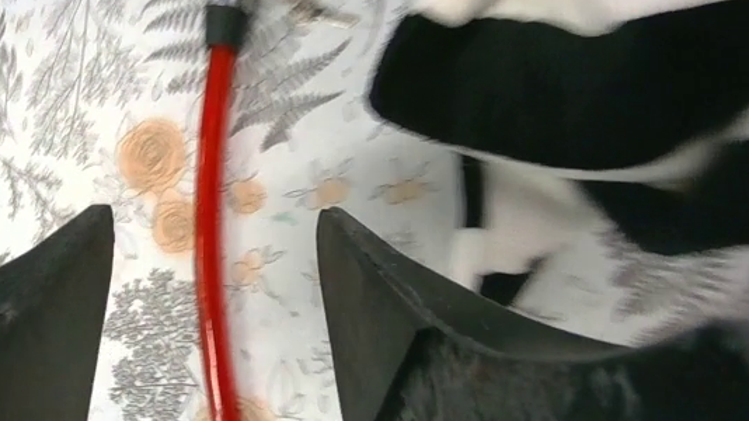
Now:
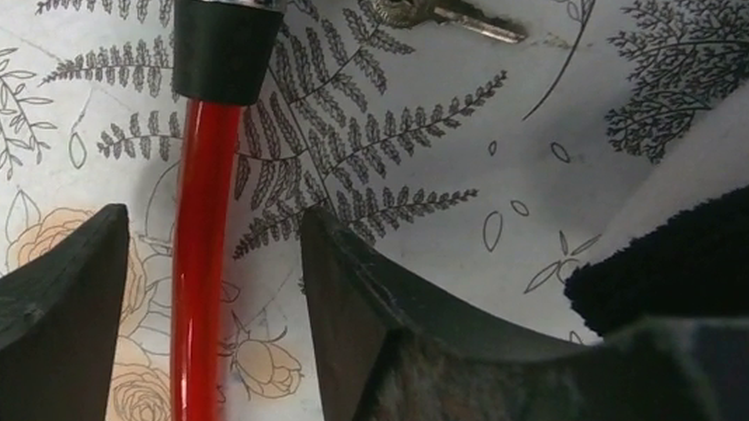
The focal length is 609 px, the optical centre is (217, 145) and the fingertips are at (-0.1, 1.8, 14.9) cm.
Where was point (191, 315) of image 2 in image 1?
[206, 167]
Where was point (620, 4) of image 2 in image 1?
[391, 8]
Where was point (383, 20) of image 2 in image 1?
[293, 22]
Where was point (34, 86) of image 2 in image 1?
[138, 64]
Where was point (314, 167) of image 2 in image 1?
[265, 90]
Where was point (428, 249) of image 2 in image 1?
[319, 122]
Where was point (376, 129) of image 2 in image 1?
[291, 70]
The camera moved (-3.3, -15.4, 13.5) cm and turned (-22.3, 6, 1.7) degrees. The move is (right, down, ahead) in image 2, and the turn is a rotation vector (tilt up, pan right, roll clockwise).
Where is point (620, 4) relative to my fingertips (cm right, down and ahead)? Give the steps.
Same point in image 1: (391, 8)
Lens distortion: small
Without the rotation = (391, 8) rotated by (22.3, -6, -1.7) degrees = (340, -278)
Shift in y = -278 - 4 = -282 px
Pixels from centre = -278 - 145 = -423 px
Depth = (focal length * move down - pixels from centre * move ahead) / shift = (609 * (-15.4) - (-423) * 13.5) / (-282) = (-9378.6 - (-5710.5)) / (-282) = -3668.1 / (-282) = 13.0 cm
Right of the camera = (x - centre x) * depth / focal length = (620 - 217) * 13.0 / 609 = 8.6 cm
Down from the camera = (y - centre y) * depth / focal length = (4 - 145) * 13.0 / 609 = -3.0 cm
From the fingertips = (right, down, depth) - fingertips = (8.6, -3.0, 13.0) - (-0.1, 1.8, 14.9) = (8.7, -4.8, -1.9) cm
If I closed now, would that point be between the fingertips? no
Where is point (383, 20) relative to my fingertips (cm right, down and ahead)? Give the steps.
Same point in image 1: (293, 22)
Lens distortion: small
Without the rotation = (293, 22) rotated by (22.3, -6, -1.7) degrees = (227, -261)
Shift in y = -261 - 20 = -281 px
Pixels from centre = -261 - 145 = -406 px
Depth = (focal length * move down - pixels from centre * move ahead) / shift = (609 * (-15.4) - (-406) * 13.5) / (-281) = (-9378.6 - (-5481)) / (-281) = -3897.6 / (-281) = 13.9 cm
Right of the camera = (x - centre x) * depth / focal length = (383 - 217) * 13.9 / 609 = 3.8 cm
Down from the camera = (y - centre y) * depth / focal length = (20 - 145) * 13.9 / 609 = -2.9 cm
From the fingertips = (right, down, depth) - fingertips = (3.8, -2.9, 13.9) - (-0.1, 1.8, 14.9) = (3.9, -4.7, -1.0) cm
If I closed now, would that point be between the fingertips? no
